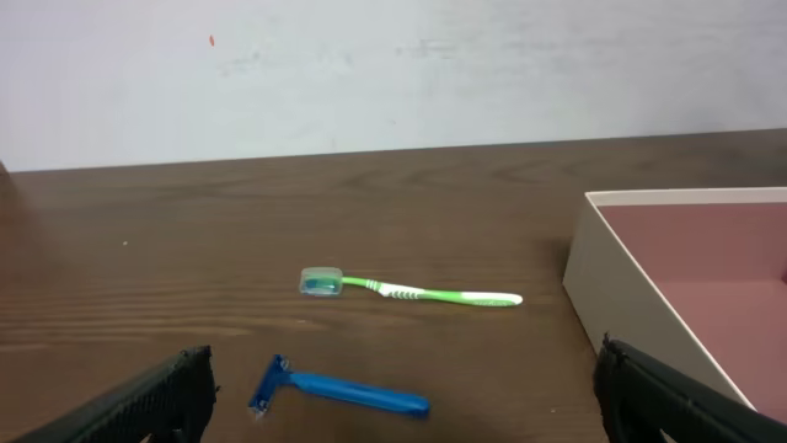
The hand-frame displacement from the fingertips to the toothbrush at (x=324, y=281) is 62mm to the left, 124mm down and 215mm forward.
